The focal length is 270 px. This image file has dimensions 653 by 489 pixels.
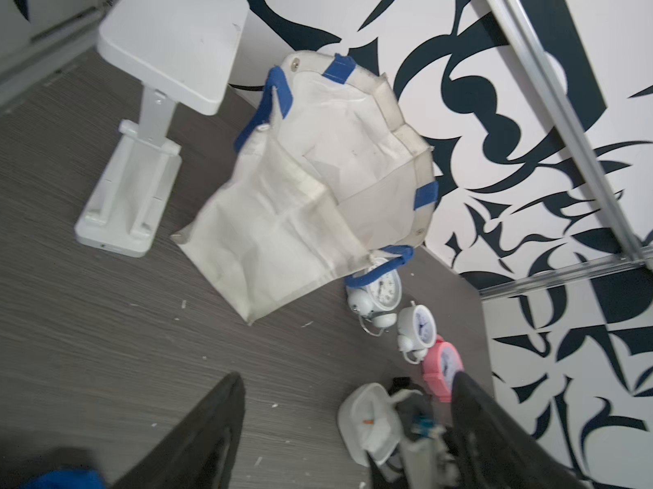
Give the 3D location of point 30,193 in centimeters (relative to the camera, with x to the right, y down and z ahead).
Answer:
(-30.8, -5.0, 30.2)

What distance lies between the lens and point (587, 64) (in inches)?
16.02

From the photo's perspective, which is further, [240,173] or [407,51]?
[407,51]

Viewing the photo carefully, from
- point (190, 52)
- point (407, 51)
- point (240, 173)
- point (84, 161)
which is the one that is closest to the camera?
point (190, 52)

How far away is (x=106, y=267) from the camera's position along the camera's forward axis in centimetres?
32.3

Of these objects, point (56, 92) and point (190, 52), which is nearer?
point (190, 52)

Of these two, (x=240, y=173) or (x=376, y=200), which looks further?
(x=376, y=200)

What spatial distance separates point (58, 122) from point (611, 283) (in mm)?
1197

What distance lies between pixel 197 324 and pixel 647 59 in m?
0.753

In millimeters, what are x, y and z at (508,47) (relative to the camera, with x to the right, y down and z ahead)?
(294, -298, 415)

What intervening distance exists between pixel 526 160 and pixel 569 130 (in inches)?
3.91

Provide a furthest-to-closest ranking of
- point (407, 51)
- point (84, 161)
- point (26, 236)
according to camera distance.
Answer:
point (407, 51) > point (84, 161) > point (26, 236)

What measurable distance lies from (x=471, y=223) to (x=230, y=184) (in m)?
0.684

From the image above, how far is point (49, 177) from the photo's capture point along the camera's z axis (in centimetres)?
31.6

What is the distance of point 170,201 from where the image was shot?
15.32 inches

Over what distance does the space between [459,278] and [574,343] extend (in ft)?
1.096

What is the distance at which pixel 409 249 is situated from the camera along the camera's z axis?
0.307 m

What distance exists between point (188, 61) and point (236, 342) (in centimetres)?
31.5

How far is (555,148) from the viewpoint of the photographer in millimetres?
526

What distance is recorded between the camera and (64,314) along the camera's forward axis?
29.0cm

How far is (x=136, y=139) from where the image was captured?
26.7 centimetres

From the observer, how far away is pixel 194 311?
14.38 inches

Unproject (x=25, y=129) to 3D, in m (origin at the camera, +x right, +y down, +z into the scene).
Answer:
(-0.329, -0.119, 0.316)
